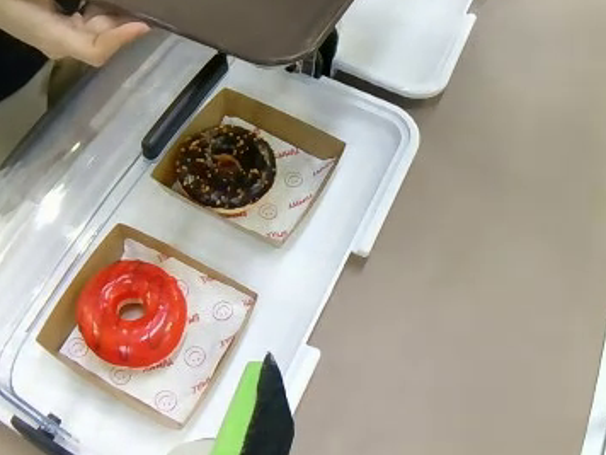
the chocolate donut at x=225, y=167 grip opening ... 0.094 metres.
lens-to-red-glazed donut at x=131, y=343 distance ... 0.437 metres.
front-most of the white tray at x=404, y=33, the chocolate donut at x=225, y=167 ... The chocolate donut.
